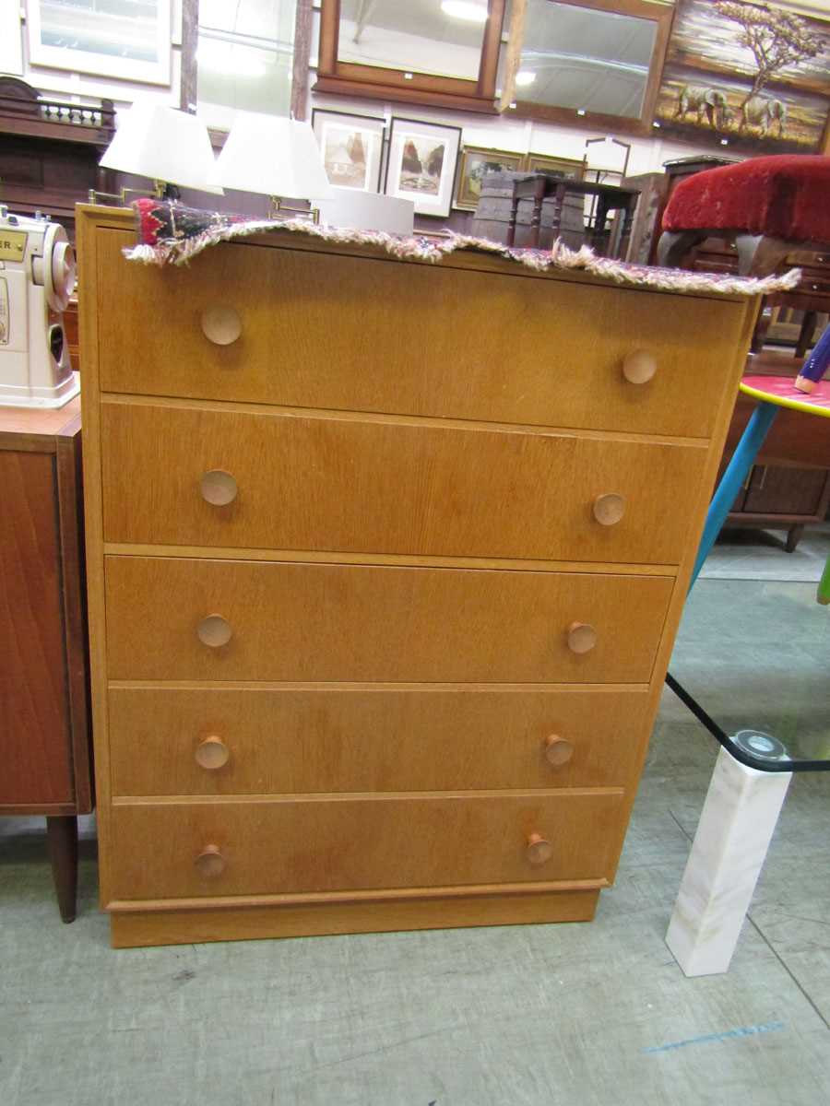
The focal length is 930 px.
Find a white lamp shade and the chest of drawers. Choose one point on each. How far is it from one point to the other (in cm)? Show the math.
White lamp shade: pixel (272, 158), depth ≈ 231.4 cm
Chest of drawers: pixel (383, 579), depth ≈ 127.7 cm
Offset in the image plane ≈ 106.0 cm
Depth offset = 231.4 − 127.7 = 103.7 cm
Distance = √(offset in the image plane² + depth offset²) = √(106.0² + 103.7²) = 148.3 cm
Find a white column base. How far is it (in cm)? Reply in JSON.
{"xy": [724, 864], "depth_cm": 141.1}
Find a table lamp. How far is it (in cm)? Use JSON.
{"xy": [161, 150], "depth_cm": 242.1}
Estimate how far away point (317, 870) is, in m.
1.437
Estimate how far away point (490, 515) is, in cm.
126.6
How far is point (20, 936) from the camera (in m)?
1.433
